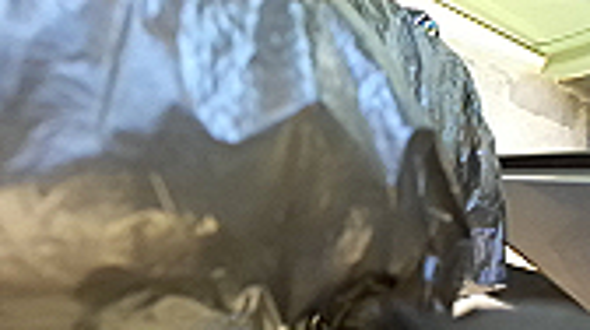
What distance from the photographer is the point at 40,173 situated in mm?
66

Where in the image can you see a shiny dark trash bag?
(289, 184)

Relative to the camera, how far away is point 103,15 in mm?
70

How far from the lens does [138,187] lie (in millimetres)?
73

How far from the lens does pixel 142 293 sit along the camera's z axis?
0.08 m

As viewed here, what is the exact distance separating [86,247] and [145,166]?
2.1cm

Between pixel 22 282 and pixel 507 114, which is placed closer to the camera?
pixel 22 282

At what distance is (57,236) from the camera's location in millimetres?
68

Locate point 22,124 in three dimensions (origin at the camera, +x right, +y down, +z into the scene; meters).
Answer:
(-0.058, -0.009, 0.068)

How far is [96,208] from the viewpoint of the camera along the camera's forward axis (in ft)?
0.22

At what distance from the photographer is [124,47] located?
71 millimetres

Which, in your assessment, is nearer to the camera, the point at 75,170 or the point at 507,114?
the point at 75,170

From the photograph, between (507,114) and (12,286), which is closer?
(12,286)

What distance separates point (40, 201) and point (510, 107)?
1243 millimetres

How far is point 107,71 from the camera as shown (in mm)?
70

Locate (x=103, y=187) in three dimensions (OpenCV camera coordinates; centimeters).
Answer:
(-4.2, 0.5, 7.0)

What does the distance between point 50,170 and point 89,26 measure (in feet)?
0.11

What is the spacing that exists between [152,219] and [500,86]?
1.20 meters
